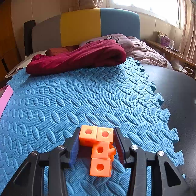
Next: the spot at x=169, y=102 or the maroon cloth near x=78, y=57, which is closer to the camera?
That's the spot at x=169, y=102.
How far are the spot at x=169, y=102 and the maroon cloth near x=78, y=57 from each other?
About 25.3cm.
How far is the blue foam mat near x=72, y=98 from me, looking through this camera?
That's 17.4cm.
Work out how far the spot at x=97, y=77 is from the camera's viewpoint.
It's 22.2cm away.
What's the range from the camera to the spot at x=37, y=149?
The depth is 10.1cm.
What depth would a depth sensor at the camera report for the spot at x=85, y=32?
Somewhere near 68.0cm.
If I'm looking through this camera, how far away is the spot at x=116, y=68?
Maybe 25.9cm.
